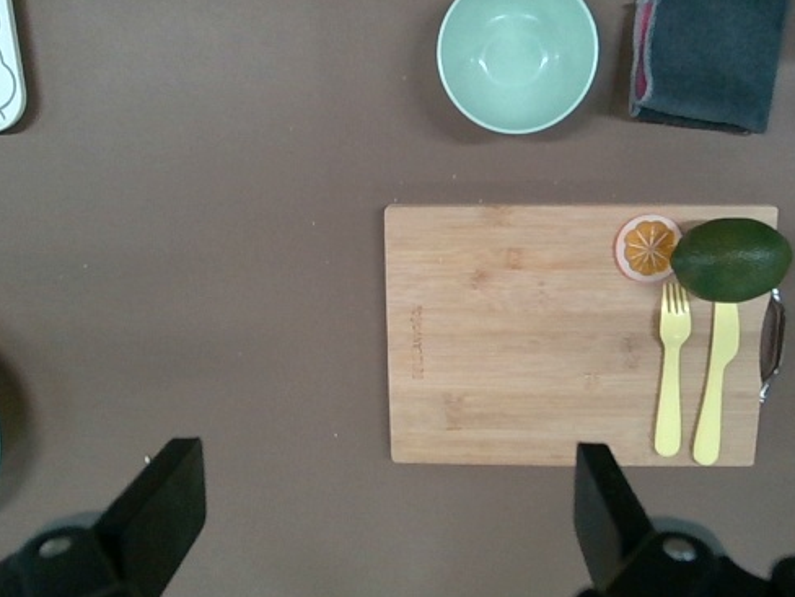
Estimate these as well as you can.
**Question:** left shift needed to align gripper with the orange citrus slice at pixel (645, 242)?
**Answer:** No.

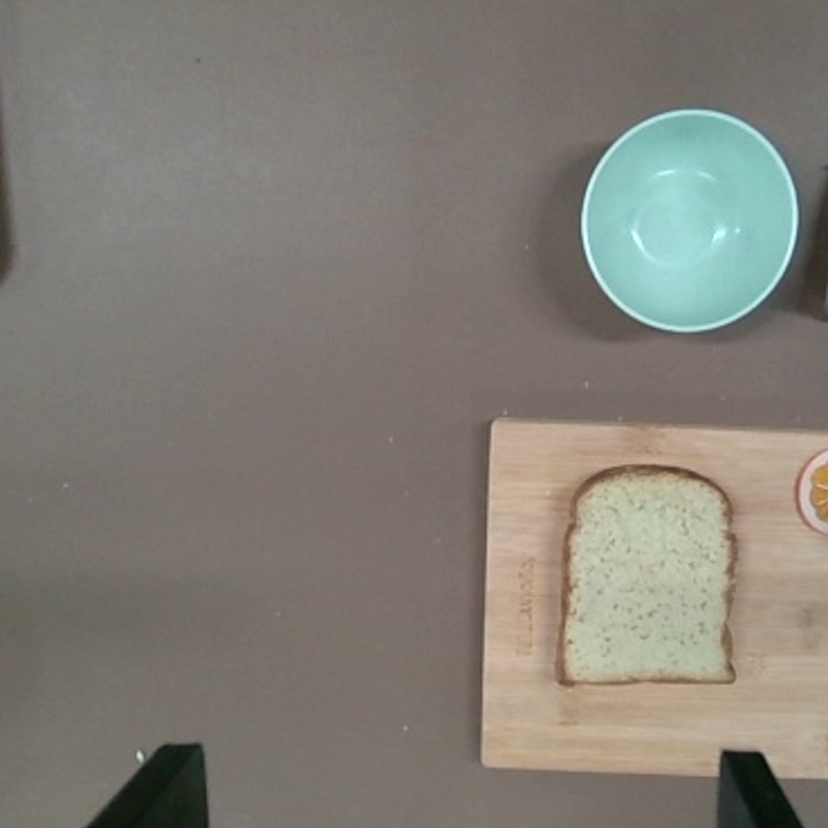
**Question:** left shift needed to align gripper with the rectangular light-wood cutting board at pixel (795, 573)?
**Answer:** No.

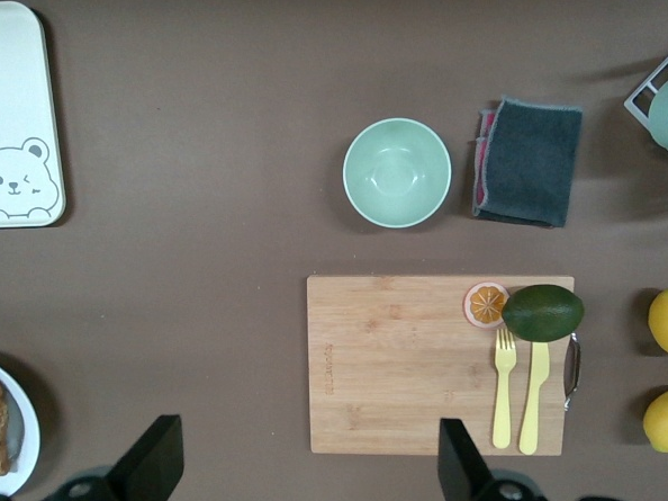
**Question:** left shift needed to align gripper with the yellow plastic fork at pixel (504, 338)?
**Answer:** No.

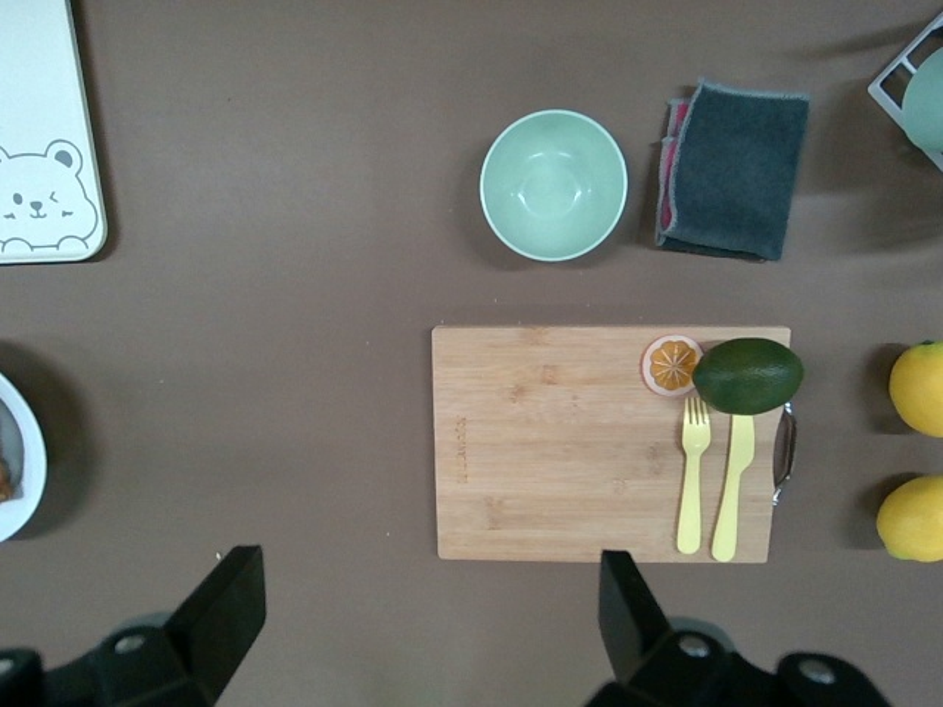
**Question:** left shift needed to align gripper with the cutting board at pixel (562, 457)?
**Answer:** No.

